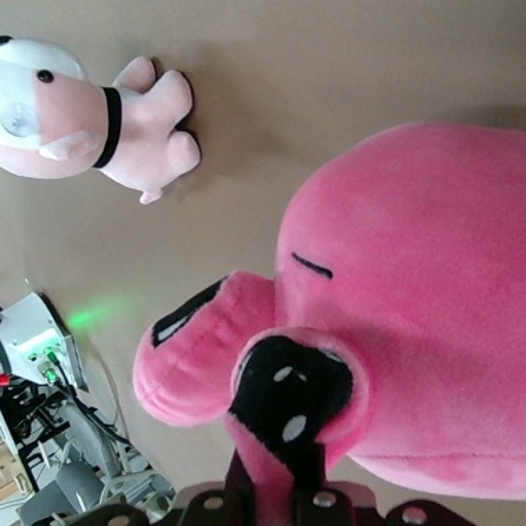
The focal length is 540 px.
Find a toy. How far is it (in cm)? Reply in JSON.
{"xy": [494, 330], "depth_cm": 17.1}
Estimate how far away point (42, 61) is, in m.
0.409
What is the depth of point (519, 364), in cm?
16.9
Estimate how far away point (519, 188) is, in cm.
19.0
